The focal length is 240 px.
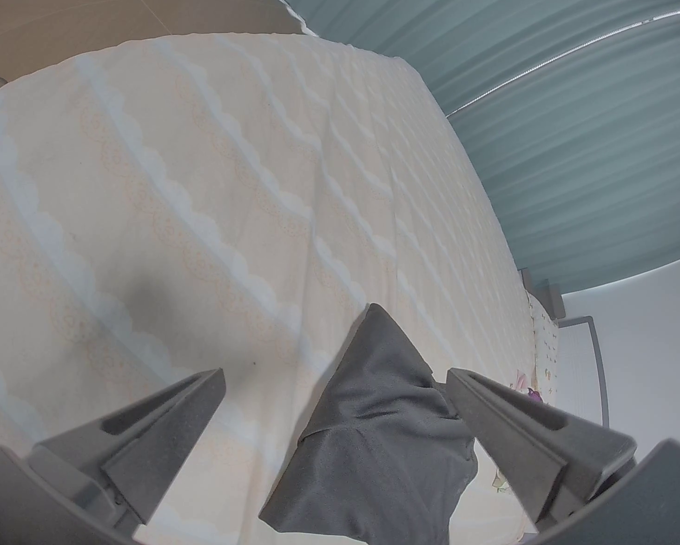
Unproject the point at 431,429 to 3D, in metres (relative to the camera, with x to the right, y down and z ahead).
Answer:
(0.095, 0.163, 0.219)

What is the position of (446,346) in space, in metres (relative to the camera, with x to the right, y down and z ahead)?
(0.163, 0.113, 0.346)

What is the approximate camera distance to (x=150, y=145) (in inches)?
4.68

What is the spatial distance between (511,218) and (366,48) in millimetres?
1484

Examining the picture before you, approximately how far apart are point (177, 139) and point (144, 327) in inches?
4.96

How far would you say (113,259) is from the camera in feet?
0.322

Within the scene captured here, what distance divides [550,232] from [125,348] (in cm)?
208.6

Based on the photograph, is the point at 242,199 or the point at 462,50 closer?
the point at 242,199

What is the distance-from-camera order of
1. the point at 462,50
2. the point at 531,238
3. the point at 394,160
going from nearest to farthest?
the point at 394,160
the point at 462,50
the point at 531,238

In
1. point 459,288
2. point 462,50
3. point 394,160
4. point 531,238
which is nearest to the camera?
point 394,160

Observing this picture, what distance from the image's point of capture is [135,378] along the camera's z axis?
0.311 ft

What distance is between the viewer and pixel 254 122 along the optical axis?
0.606ft

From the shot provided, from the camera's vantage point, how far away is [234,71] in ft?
0.572

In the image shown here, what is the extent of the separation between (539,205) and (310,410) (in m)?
1.853

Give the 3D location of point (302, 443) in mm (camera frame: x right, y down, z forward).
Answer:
(-25, 120, 148)

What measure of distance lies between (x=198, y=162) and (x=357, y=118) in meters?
0.267

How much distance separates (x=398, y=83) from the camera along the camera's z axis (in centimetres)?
57.2

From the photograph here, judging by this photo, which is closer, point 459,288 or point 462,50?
point 459,288

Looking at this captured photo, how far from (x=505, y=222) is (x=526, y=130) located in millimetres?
650

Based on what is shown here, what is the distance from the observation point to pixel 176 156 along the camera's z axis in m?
0.132

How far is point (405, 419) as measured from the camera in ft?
0.640

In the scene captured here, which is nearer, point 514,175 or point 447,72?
point 447,72

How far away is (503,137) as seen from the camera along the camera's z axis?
1.147m
